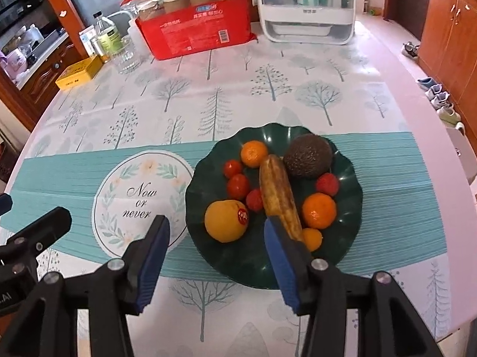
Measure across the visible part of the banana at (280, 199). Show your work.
Actual span ≈ 3.6 cm
Endpoints: (263, 204), (293, 196)
Apparent span = √((293 − 263)² + (204 − 196)²) = 31 px
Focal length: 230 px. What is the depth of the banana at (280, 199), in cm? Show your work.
Depth = focal length × actual span ÷ apparent span = 230 × 3.6 ÷ 31 = 26.7 cm
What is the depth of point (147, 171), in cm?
39.1
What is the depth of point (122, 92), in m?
0.563
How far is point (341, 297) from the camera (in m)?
0.059
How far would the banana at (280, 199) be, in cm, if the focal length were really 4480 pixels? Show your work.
Depth = focal length × actual span ÷ apparent span = 4480 × 3.6 ÷ 31 = 520.3 cm
